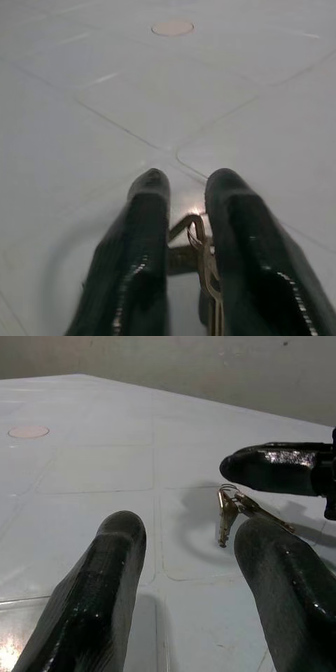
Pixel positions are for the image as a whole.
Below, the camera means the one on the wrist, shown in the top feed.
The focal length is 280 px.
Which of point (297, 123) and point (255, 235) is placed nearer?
point (255, 235)

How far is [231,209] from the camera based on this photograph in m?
0.074

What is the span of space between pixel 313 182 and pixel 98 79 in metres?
0.184

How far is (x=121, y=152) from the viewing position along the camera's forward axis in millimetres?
174

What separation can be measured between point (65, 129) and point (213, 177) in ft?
0.418

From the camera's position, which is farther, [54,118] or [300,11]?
[300,11]

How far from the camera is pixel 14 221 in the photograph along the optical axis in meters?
0.142

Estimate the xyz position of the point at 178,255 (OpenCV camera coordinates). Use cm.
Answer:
(0.4, 3.7, 12.3)

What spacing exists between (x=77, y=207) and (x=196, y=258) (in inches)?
2.57

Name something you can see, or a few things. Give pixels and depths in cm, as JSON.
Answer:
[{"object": "keys", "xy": [205, 261], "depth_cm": 11.9}]

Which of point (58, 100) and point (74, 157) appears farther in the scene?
point (58, 100)

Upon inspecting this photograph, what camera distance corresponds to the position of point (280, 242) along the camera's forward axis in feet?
0.212

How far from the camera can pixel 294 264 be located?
0.062 m

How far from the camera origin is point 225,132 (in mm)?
181

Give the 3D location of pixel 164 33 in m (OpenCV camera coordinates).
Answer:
(-0.004, -0.146, 0.309)

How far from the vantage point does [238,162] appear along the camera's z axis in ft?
0.528

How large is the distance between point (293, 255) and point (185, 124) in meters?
0.136

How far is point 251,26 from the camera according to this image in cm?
30.5
